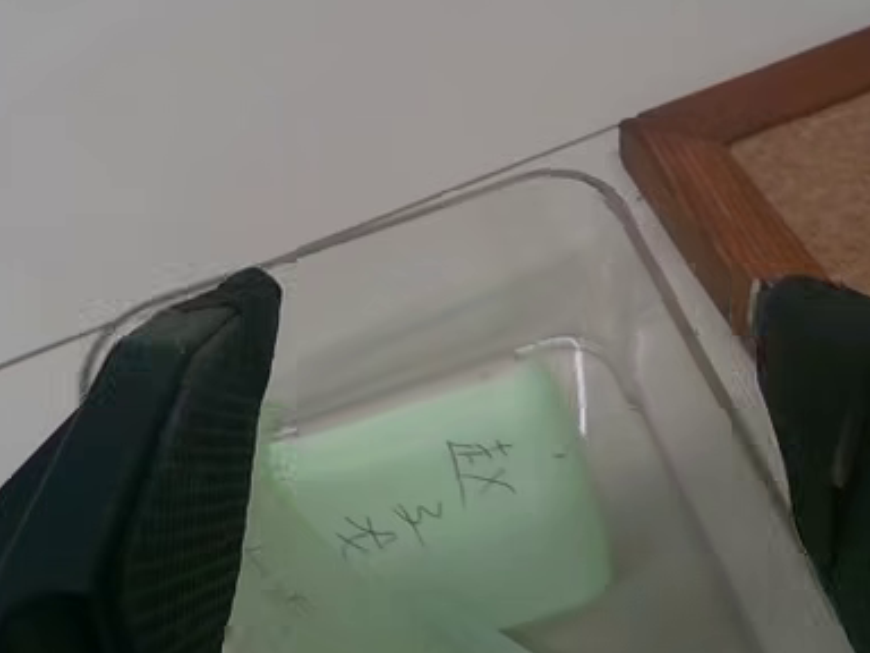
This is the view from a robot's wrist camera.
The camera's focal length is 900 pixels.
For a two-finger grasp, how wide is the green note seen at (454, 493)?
Approx. 1.8 inches.

